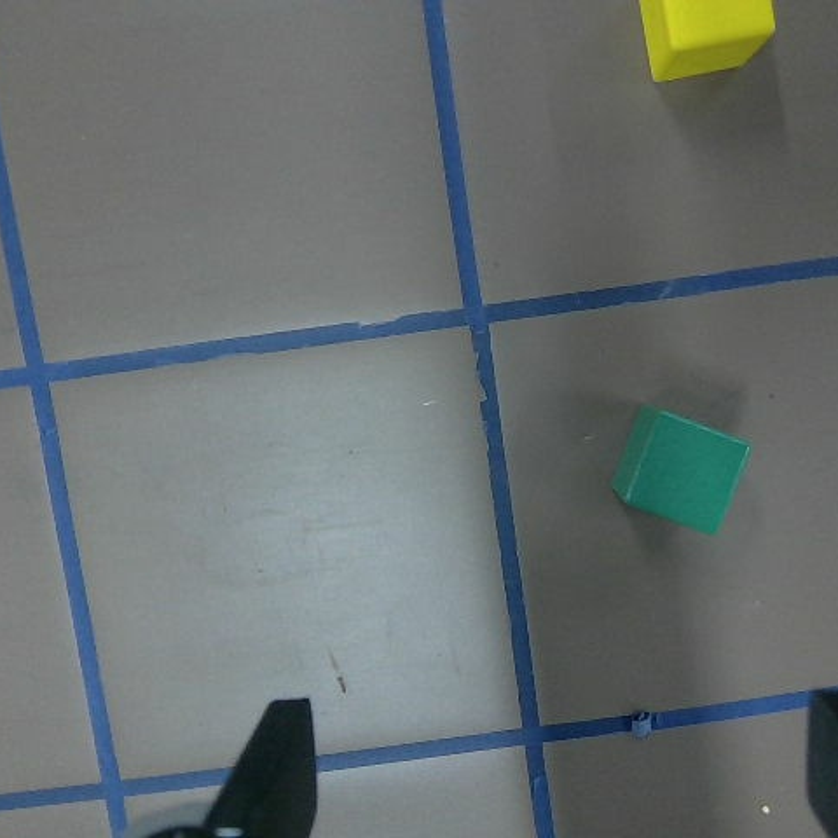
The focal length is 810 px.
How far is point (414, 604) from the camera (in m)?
0.451
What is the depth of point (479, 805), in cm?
46.4
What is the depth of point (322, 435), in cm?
44.1
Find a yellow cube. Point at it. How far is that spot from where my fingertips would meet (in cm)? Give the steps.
Where the fingertips would meet: pixel (554, 711), depth ~ 16.0 cm
Yellow cube: pixel (693, 35), depth ~ 37.7 cm
Forward = object depth - fingertip depth = 37.7 - 16.0 = 21.7 cm
Right of the fingertips ~ 8.1 cm
Down from the fingertips ~ -23.7 cm
Straight-line distance = sqrt(forward**2 + right**2 + down**2) = sqrt(21.7**2 + 8.1**2 + (-23.7)**2) = 33.1 cm
